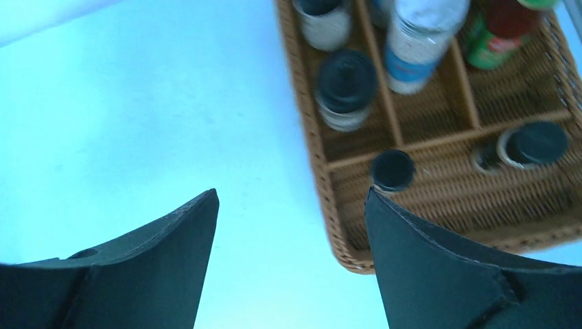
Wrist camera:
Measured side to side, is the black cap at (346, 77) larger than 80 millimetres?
no

